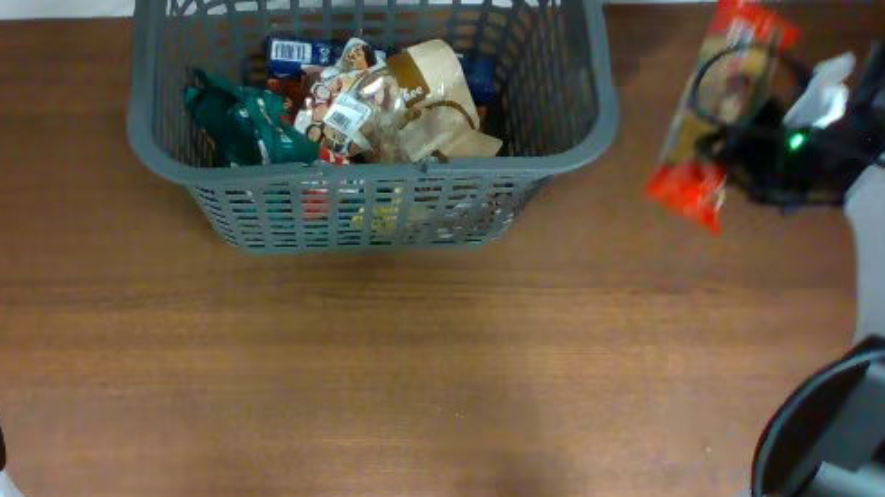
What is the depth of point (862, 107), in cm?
65.4
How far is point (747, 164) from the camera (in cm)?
73.8
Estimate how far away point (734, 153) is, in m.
0.732
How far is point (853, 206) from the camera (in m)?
0.584
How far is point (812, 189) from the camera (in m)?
0.706
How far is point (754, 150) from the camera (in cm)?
73.6
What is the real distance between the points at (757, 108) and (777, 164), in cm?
5.4
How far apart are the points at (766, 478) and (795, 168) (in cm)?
31.3
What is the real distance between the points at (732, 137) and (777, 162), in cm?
4.3
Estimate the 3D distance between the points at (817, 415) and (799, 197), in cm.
35.4
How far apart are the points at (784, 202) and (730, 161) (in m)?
0.070
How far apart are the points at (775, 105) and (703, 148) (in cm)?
9.3
